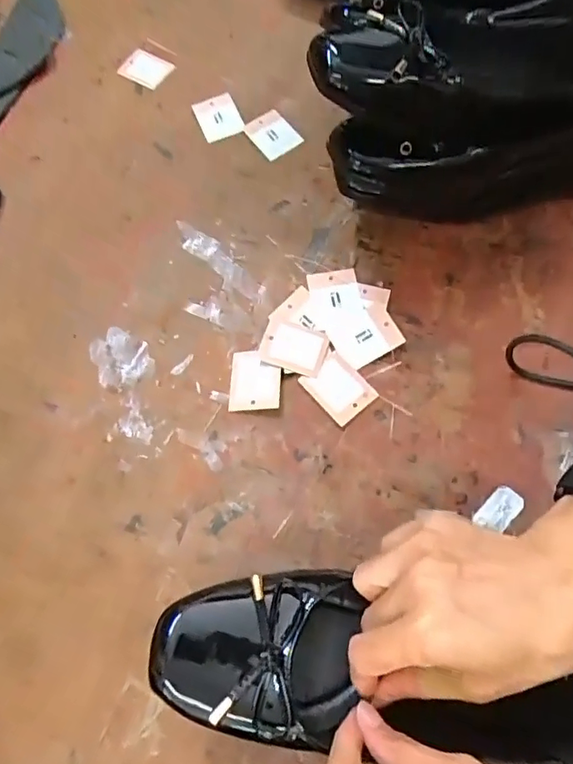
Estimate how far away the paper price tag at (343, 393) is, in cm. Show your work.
Opposite edges: (327, 353), (373, 402)
Physical size ≈ 5.1 cm
Size in pixels = √((373 - 327)² + (402 - 353)²) = 67 px
Focal length ≈ 540 px
Distance = focal length · physical size / size in pixels = 540 · 5.1 / 67 = 41.1 cm
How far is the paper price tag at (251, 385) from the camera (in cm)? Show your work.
Opposite edges: (254, 350), (254, 411)
Physical size ≈ 4.6 cm
Size in pixels = 411 - 350 = 61 px
Distance = focal length · physical size / size in pixels = 540 · 4.6 / 61 = 40.7 cm
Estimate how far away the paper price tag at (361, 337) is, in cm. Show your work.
Opposite edges: (335, 351), (391, 317)
Physical size ≈ 5.1 cm
Size in pixels = √((391 - 335)² + (351 - 317)²) = 66 px
Distance = focal length · physical size / size in pixels = 540 · 5.1 / 66 = 41.7 cm
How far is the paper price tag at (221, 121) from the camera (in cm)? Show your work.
Opposite edges: (210, 98), (227, 137)
Physical size ≈ 4.3 cm
Size in pixels = √((227 - 210)² + (137 - 98)²) = 43 px
Distance = focal length · physical size / size in pixels = 540 · 4.3 / 43 = 54.0 cm
